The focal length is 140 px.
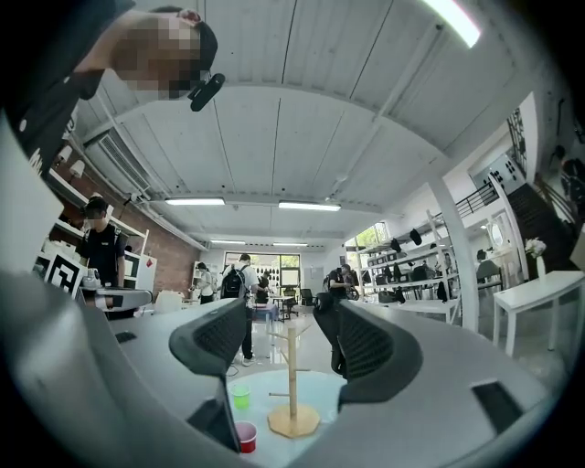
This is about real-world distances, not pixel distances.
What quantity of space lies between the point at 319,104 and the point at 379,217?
10.473ft

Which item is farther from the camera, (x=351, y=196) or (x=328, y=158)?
(x=351, y=196)

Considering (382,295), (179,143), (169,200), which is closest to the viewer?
(179,143)

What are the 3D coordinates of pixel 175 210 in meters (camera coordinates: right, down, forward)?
(-3.169, -0.594, 3.123)

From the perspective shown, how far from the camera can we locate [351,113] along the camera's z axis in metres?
1.232

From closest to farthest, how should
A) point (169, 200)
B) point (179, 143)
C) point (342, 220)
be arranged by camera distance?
point (179, 143) < point (169, 200) < point (342, 220)

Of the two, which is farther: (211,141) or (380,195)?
(380,195)

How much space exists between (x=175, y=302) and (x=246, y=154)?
2.621m

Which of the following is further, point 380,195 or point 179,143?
point 380,195

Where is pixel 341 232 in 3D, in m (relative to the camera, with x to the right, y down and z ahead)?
(1.798, 0.009, 4.788)

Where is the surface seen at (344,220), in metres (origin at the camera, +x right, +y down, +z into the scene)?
(1.547, -0.340, 3.885)

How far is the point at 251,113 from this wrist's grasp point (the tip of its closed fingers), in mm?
1881

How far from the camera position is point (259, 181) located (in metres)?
2.380

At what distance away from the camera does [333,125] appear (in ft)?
4.610

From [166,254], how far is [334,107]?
5306 millimetres

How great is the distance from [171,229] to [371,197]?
5.375 m

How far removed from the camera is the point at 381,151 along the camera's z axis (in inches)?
65.73

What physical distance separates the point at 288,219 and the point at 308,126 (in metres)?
2.565

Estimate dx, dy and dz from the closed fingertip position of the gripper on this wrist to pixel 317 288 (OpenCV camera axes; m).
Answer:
(1.083, 2.218, 5.233)

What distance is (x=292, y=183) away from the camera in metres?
2.434

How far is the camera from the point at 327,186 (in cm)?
252.0

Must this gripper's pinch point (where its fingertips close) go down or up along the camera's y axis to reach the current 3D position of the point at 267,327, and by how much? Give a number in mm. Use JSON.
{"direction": "down", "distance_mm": 1397}

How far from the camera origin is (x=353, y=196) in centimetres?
280.0

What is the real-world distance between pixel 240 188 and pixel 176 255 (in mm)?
3617

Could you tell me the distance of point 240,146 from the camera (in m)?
1.690

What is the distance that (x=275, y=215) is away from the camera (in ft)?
11.683

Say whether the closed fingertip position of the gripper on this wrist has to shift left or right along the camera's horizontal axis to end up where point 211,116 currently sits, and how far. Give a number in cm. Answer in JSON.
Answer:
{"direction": "left", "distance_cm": 93.4}
